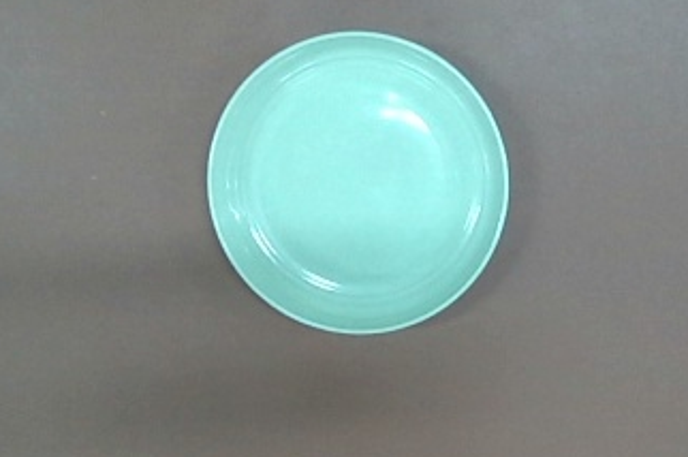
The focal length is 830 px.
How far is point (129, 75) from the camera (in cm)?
55.9
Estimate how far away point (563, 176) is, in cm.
56.2
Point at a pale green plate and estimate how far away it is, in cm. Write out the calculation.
Position in the image: (360, 165)
Edges: (208, 182), (507, 182)
Size in pixels = 507 - 208 = 299 px
Physical size ≈ 19.8 cm
Depth = focal length * physical size / size in pixels = 830 * 19.8 / 299 = 55.0 cm
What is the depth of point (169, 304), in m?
0.590
